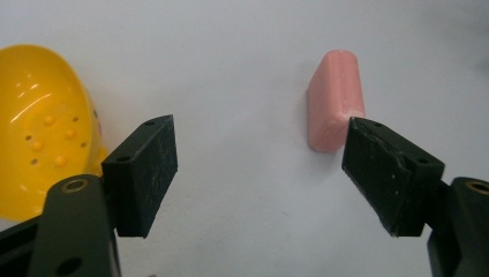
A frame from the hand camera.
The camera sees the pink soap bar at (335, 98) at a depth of 19.0 cm.
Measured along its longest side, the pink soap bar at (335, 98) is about 8.3 cm.
